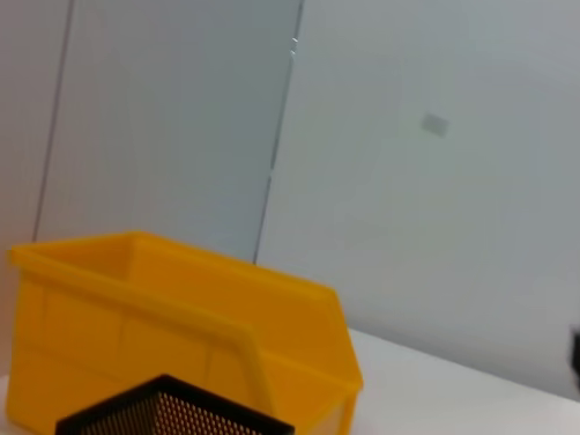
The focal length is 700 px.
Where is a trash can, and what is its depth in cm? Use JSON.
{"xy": [158, 337], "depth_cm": 42.4}
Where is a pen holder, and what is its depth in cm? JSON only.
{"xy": [169, 413], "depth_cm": 33.2}
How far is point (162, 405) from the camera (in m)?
0.333
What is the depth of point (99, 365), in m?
0.443
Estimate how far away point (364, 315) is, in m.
0.876
